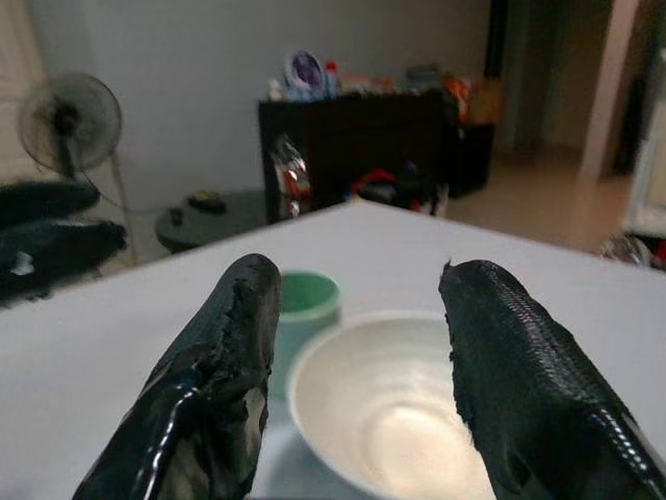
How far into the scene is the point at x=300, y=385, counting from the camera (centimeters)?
28.7 centimeters

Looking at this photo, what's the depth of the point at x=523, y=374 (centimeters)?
6.2 centimeters

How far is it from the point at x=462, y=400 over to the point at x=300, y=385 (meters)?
0.218 meters

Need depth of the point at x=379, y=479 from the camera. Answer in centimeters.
26.8 centimeters

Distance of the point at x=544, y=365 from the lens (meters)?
0.060 meters

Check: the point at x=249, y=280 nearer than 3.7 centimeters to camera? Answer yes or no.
No

